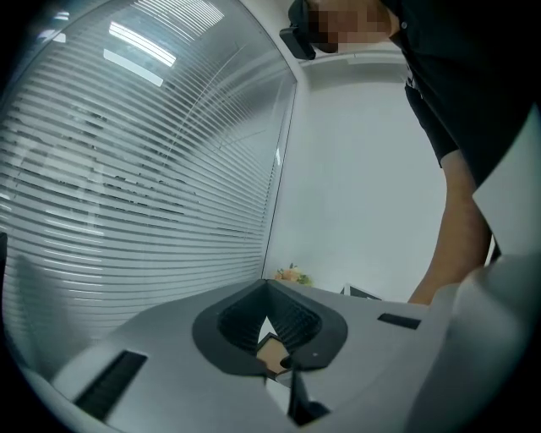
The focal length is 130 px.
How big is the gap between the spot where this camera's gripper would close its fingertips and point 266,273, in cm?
68.0

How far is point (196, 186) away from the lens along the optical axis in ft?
1.197

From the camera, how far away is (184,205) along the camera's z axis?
33.7 centimetres

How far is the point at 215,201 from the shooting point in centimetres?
43.5

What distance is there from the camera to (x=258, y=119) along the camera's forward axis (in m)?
0.566

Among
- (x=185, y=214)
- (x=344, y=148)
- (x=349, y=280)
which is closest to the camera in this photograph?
(x=185, y=214)

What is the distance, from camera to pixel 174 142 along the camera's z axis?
0.912 feet

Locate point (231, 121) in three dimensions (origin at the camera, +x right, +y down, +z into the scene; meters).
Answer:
(-0.153, -0.378, 0.426)

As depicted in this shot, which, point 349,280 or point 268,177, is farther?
point 268,177

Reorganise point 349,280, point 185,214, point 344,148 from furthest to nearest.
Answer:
point 344,148, point 349,280, point 185,214

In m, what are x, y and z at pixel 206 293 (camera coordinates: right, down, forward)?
(-0.041, 0.051, 0.071)

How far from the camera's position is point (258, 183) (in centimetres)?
64.7

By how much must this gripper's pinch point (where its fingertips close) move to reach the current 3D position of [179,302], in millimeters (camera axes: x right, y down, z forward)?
(-60, -3, -54)

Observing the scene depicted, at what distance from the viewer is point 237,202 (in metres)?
0.531

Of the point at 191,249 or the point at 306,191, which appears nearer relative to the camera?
the point at 191,249

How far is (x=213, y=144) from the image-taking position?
0.387 meters

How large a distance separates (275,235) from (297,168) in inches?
17.85

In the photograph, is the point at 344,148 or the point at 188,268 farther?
the point at 344,148

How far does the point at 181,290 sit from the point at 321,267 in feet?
2.067

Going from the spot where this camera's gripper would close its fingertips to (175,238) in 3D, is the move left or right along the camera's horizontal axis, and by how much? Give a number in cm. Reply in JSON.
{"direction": "left", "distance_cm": 28.0}

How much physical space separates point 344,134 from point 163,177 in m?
1.024

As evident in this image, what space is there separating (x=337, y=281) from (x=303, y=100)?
1.446 m

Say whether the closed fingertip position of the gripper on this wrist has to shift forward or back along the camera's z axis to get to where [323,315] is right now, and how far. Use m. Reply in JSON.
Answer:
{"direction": "back", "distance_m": 0.059}

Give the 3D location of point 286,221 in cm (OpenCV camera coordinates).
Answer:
(9.7, 2.8, 75.2)

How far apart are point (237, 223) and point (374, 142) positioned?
3.221 feet

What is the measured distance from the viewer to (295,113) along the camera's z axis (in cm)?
89.3

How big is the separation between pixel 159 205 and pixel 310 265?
697 mm
